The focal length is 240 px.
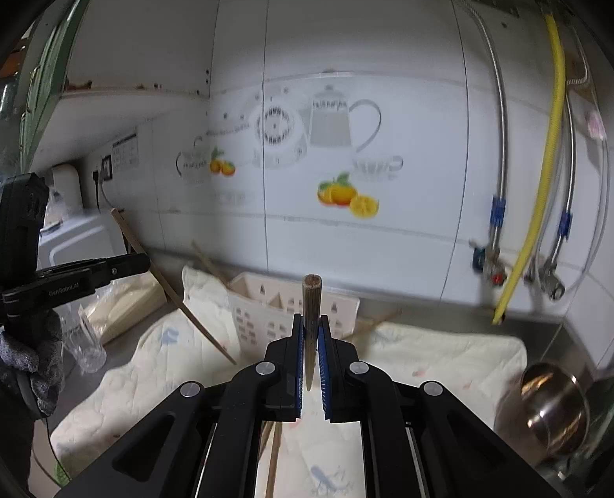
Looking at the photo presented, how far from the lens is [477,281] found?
1.095 feet

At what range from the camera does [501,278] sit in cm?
25.1

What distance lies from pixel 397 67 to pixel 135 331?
2.374 ft

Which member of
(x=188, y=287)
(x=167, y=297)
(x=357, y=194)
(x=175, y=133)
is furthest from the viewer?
(x=167, y=297)

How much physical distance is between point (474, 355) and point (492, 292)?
4.62 inches

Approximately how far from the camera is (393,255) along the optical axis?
0.377 meters

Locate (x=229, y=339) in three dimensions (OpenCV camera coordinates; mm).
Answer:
(-152, 175, 433)

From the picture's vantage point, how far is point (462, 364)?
1.085 ft

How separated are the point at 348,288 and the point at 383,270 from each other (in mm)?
70

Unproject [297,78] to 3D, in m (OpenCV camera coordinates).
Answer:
(-0.015, -0.279, 0.322)

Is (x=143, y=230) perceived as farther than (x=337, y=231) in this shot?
Yes

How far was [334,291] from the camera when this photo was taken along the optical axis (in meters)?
0.414

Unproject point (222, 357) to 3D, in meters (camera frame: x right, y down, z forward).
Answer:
(-0.155, 0.196, 0.388)

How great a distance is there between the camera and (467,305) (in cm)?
34.7

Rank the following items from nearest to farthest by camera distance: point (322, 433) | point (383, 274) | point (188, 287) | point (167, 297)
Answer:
point (322, 433)
point (383, 274)
point (188, 287)
point (167, 297)

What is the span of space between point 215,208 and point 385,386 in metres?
0.474

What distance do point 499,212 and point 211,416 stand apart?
37.5 centimetres

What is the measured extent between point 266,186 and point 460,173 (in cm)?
32.0

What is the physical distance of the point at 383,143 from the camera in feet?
1.053

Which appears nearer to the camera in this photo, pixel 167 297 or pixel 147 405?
pixel 147 405

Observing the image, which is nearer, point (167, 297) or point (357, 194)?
point (357, 194)

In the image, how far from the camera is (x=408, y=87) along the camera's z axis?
27.4cm

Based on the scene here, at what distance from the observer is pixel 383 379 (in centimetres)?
6.8
